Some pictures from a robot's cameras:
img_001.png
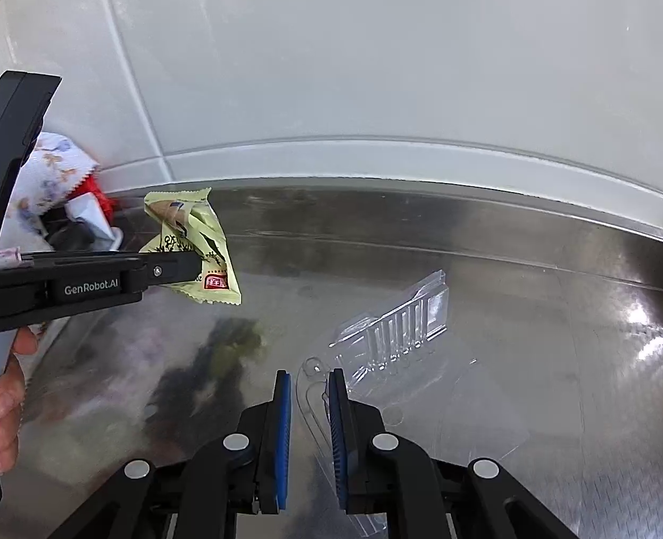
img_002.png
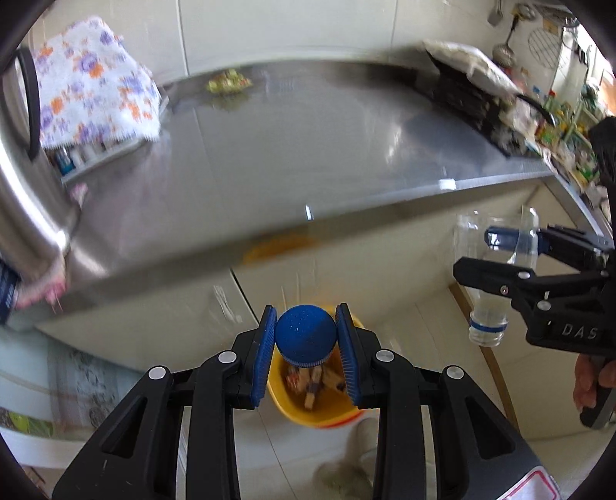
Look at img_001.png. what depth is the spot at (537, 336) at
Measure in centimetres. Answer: 17.1 cm
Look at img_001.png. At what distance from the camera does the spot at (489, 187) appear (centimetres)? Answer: 20.0 cm
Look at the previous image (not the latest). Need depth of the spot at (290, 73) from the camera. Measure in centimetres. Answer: 18.3 cm
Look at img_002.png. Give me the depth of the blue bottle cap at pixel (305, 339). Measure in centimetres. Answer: 10.7 cm
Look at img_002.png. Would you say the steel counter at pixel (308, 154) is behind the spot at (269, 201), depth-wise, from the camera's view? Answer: Yes
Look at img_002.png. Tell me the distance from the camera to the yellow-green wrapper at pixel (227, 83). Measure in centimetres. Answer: 37.9 cm
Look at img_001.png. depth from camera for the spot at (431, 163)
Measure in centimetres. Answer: 20.3 cm
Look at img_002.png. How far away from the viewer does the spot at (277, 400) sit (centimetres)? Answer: 35.4 cm
